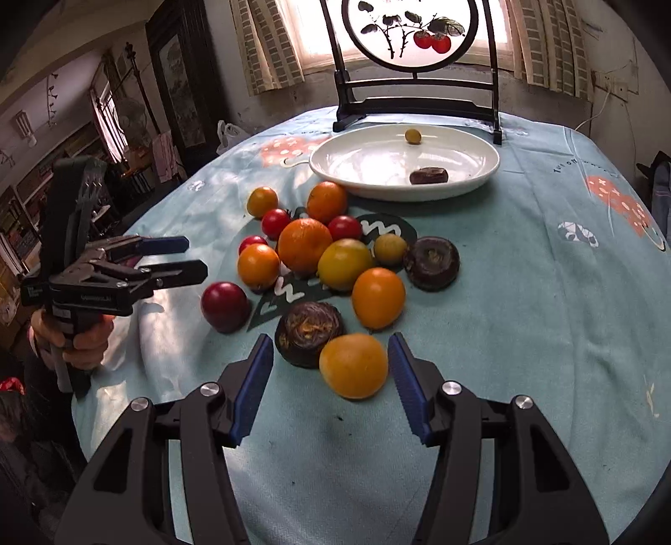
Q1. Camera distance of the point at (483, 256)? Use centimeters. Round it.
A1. 19 centimeters

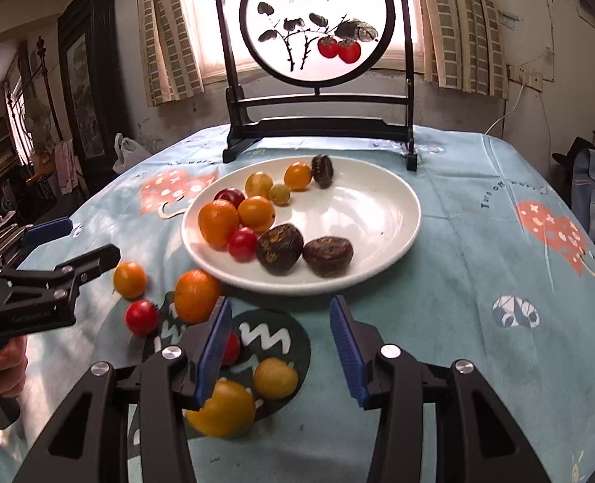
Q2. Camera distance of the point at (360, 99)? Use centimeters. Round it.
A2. 41 centimeters

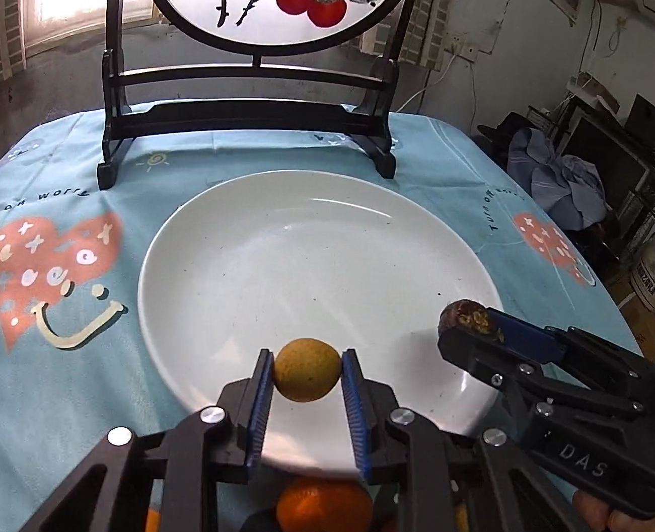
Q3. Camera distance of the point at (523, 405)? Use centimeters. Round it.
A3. 9 centimeters

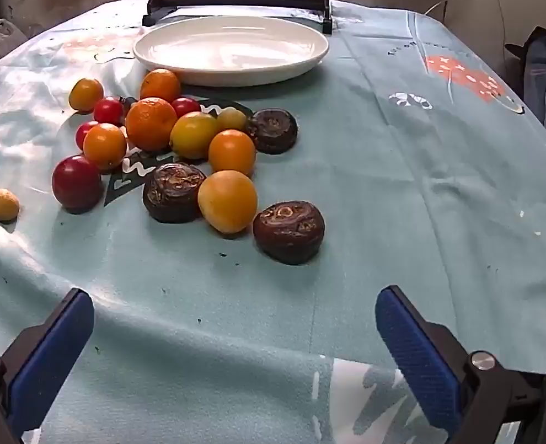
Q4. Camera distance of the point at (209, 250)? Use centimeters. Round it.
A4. 21 centimeters

